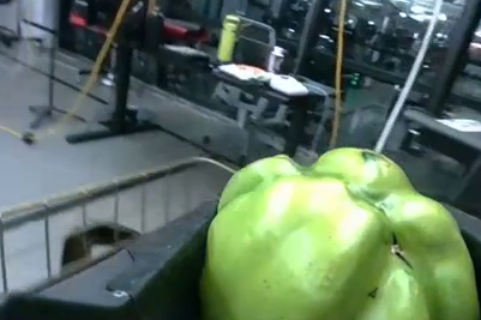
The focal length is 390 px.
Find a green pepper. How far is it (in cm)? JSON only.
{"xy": [338, 279], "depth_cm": 6.9}
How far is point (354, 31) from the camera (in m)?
3.506
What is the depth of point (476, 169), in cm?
75.8
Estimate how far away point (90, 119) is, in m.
2.830
